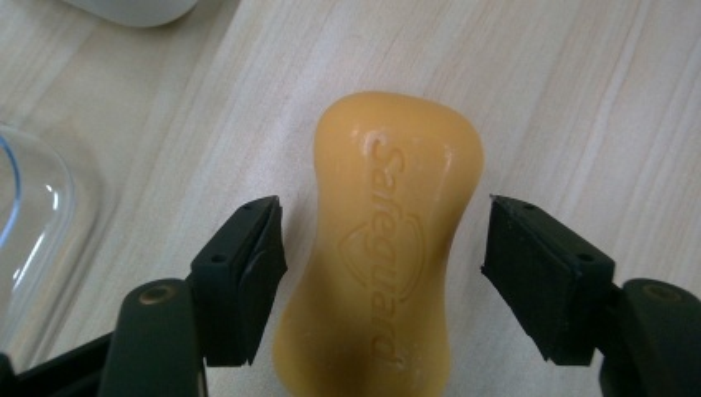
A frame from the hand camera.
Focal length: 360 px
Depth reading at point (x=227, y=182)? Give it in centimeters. 12.4 cm.
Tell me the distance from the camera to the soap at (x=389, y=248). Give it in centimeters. 9.0 cm.
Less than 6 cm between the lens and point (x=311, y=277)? no
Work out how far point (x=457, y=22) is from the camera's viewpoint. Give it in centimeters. I'd estimate 13.1 cm.
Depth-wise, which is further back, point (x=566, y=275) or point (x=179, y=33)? The farther one is point (x=179, y=33).
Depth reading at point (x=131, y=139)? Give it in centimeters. It's about 12.3 cm away.
